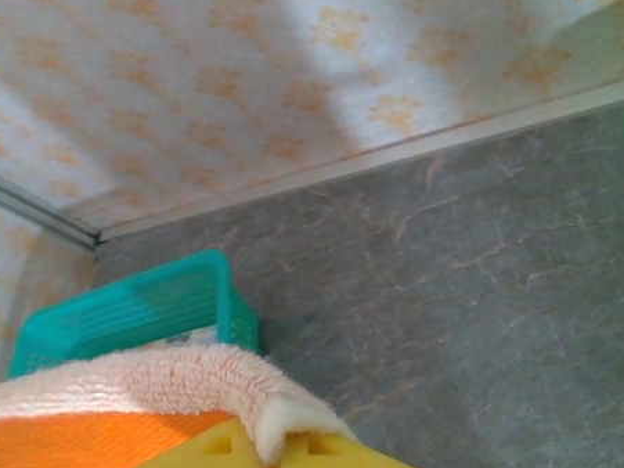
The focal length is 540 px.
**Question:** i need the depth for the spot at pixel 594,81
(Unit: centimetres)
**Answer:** 53.0 cm

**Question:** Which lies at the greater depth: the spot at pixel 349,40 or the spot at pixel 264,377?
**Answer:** The spot at pixel 349,40

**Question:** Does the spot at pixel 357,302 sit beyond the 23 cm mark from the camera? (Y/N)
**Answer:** Y

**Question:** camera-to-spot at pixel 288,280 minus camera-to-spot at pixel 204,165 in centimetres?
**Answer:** -9.2 cm

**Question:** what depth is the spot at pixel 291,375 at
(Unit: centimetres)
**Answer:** 55.6 cm

